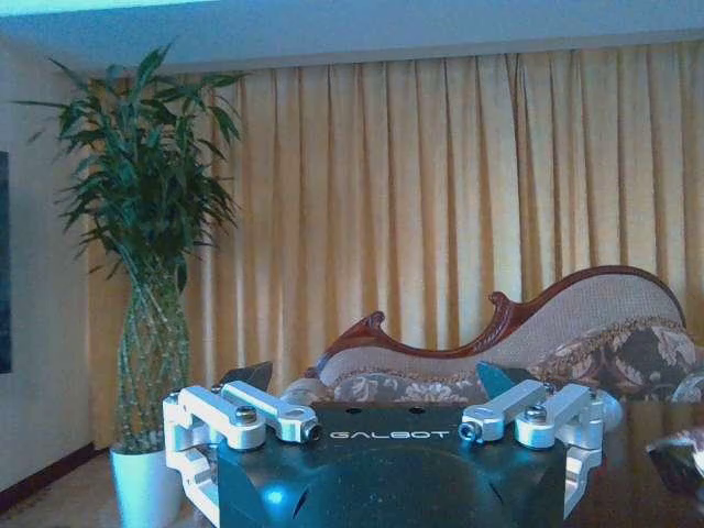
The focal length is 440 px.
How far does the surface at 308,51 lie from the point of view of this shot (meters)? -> 2.360 m.
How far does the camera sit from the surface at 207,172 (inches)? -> 103.9 in.
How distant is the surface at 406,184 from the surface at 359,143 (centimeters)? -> 37.6 cm.
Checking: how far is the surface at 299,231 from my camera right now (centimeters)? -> 260.6 cm.
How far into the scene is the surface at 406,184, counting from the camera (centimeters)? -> 256.0 cm.
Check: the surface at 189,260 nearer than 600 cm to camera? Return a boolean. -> True
